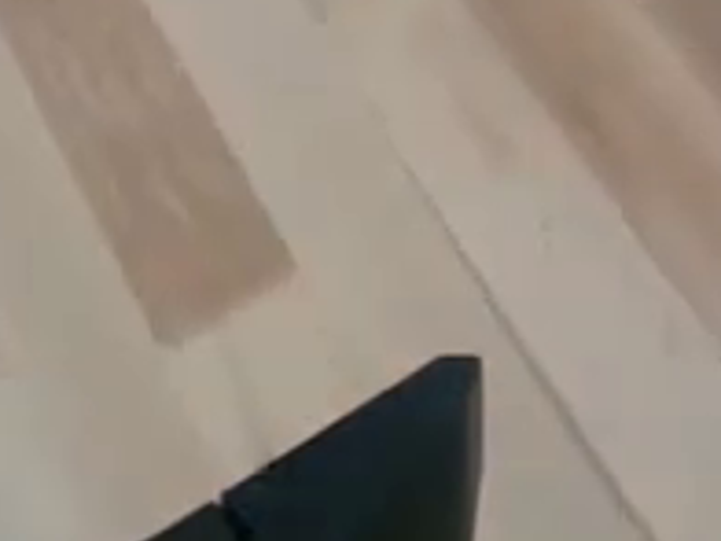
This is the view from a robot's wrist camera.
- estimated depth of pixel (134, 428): 15 inches
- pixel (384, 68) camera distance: 15 inches
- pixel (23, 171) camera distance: 16 inches
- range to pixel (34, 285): 16 inches
